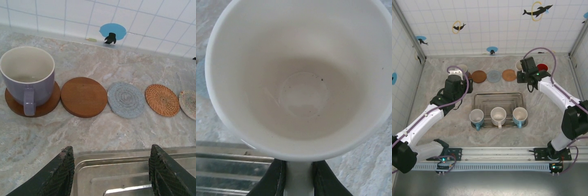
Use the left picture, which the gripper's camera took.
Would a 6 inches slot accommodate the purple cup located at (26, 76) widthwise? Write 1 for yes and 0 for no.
1
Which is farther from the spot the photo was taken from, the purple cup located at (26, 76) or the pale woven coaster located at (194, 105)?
pale woven coaster
